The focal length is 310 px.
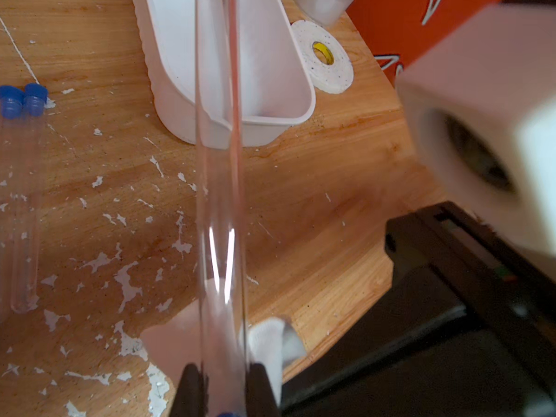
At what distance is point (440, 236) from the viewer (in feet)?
0.426

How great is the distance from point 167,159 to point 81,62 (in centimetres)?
11.5

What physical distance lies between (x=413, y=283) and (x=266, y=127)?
0.688 feet

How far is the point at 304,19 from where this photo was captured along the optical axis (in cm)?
49.7

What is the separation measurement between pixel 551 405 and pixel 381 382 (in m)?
0.037

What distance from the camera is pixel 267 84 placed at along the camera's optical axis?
1.193ft

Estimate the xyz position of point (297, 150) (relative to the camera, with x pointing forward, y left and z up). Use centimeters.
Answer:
(38.6, -2.0, 6.6)

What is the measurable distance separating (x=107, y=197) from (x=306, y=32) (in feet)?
1.277

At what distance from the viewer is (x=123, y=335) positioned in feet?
0.681

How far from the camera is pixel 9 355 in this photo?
0.167 meters

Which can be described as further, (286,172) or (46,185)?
(286,172)

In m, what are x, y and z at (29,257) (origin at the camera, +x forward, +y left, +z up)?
(0.189, 0.169, -0.031)

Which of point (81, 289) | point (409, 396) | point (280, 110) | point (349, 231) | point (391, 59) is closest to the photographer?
point (409, 396)

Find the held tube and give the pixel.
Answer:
[219, 175]

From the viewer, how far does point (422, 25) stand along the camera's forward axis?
0.616 metres

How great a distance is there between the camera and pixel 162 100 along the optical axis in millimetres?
265

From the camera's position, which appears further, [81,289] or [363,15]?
[363,15]

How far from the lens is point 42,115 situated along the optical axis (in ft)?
0.737
